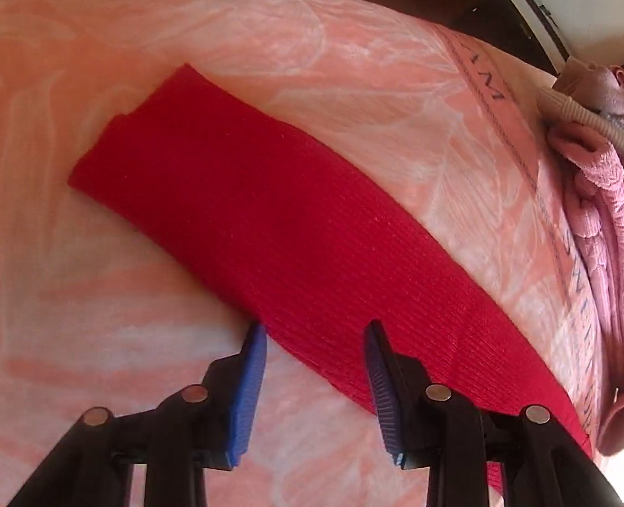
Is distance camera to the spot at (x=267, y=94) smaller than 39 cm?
yes
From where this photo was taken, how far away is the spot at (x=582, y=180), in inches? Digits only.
11.9
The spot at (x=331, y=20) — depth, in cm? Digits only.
21.2
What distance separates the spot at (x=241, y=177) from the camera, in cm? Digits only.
13.7
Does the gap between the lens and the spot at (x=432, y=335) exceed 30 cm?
no
